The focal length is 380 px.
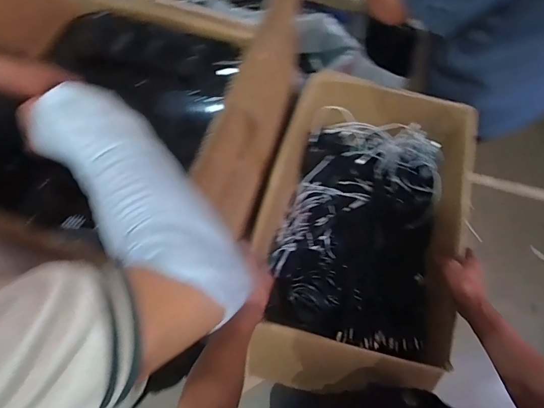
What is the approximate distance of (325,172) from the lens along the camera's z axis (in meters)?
0.947

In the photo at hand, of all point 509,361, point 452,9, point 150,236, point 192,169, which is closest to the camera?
point 150,236

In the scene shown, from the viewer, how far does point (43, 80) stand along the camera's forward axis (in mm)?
578

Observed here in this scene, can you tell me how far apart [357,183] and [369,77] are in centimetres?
30.4

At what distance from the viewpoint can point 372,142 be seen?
933 millimetres

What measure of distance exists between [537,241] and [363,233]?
114.3 centimetres

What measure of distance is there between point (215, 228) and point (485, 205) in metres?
1.554

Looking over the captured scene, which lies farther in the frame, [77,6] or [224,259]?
[77,6]

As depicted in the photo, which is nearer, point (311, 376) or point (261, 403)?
point (311, 376)

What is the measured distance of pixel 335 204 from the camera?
911mm

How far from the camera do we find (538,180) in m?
1.810

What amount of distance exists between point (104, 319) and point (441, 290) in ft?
2.006

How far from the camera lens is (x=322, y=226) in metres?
0.885

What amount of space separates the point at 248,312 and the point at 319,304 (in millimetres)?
238

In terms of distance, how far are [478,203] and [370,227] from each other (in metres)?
0.963

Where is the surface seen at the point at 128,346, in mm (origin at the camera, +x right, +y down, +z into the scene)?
(-92, 93, 248)

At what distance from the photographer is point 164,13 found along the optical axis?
871mm

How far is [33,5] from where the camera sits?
0.854 meters

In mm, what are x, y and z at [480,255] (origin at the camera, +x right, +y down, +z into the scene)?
(888, 218, 1574)

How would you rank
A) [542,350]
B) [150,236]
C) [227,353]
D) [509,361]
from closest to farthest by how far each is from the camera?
[150,236]
[227,353]
[509,361]
[542,350]

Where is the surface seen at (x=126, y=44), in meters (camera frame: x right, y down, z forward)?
(-0.310, -0.340, 0.839)

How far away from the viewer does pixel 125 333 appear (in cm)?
24.9

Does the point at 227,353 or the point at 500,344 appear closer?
the point at 227,353
